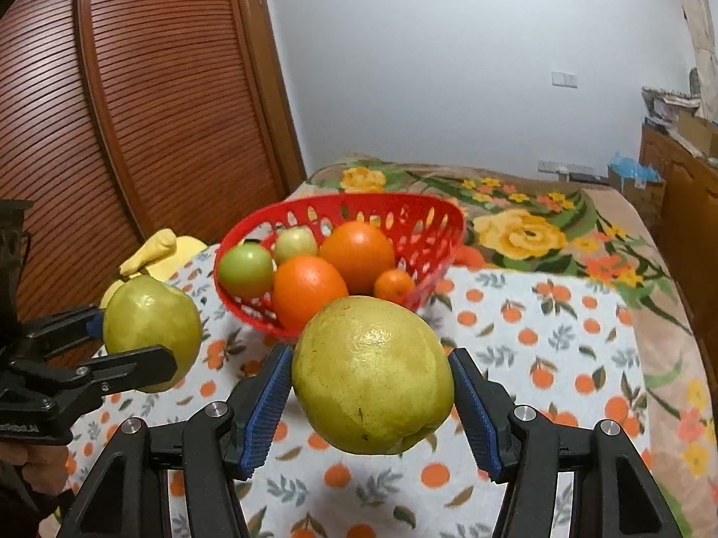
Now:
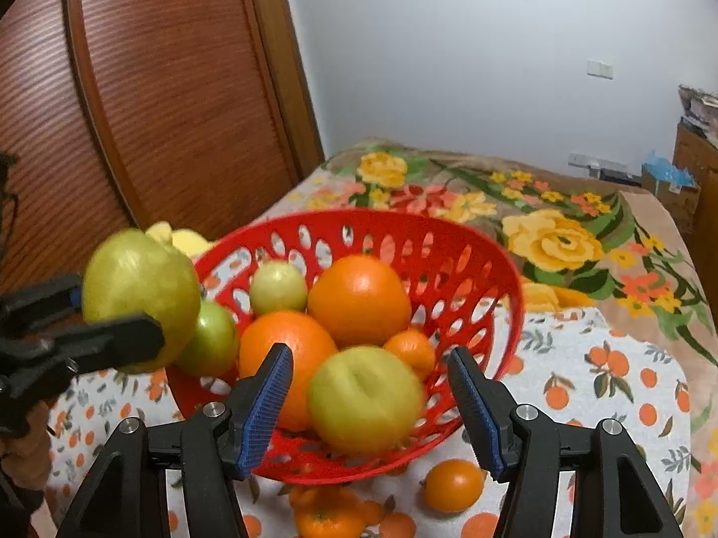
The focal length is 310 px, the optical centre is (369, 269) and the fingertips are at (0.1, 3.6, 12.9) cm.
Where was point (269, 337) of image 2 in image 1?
[296, 273]
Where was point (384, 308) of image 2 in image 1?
[377, 253]
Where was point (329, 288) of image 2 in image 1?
[335, 242]
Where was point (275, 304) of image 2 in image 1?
[297, 253]
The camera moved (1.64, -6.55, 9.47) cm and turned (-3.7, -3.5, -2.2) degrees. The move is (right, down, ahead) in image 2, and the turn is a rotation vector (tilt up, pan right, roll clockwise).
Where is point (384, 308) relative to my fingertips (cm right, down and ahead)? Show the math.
In image 1: (377, 253)
Lens distortion: small
Without the rotation = (377, 253) rotated by (3.7, 3.5, 2.2) degrees = (397, 233)
Shift in y = 233 − 308 = -75 px
Pixels from centre = 233 − 269 = -36 px
Depth = (focal length × move down − pixels from centre × move ahead) ÷ shift = (310 × (-6.55) − (-36) × 9.47) ÷ (-75) = (-2030.5 − (-340.92)) ÷ (-75) = -1689.58 ÷ (-75) = 22.5 cm
Right of the camera = (x − centre x) × depth ÷ focal length = (384 − 369) × 22.5 ÷ 310 = 1.1 cm
Down from the camera = (y − centre y) × depth ÷ focal length = (308 − 269) × 22.5 ÷ 310 = 2.8 cm
From the fingertips = (right, down, depth) − fingertips = (1.1, 2.8, 22.5) − (0.1, 3.6, 12.9) = (1.0, -0.8, 9.6) cm
If I closed now, would that point be between the fingertips? no
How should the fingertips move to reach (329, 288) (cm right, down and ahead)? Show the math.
In image 1: (335, 242)
Lens distortion: small
Without the rotation = (335, 242) rotated by (3.7, 3.5, 2.2) degrees = (355, 221)
Shift in y = 221 − 288 = -67 px
Pixels from centre = 221 − 269 = -48 px
Depth = (focal length × move down − pixels from centre × move ahead) ÷ shift = (310 × (-6.55) − (-48) × 9.47) ÷ (-67) = (-2030.5 − (-454.56)) ÷ (-67) = -1575.94 ÷ (-67) = 23.5 cm
Right of the camera = (x − centre x) × depth ÷ focal length = (329 − 369) × 23.5 ÷ 310 = -3.0 cm
Down from the camera = (y − centre y) × depth ÷ focal length = (288 − 269) × 23.5 ÷ 310 = 1.4 cm
From the fingertips = (right, down, depth) − fingertips = (-3.0, 1.4, 23.5) − (0.1, 3.6, 12.9) = (-3.1, -2.2, 10.6) cm
If I closed now, would that point be between the fingertips? no
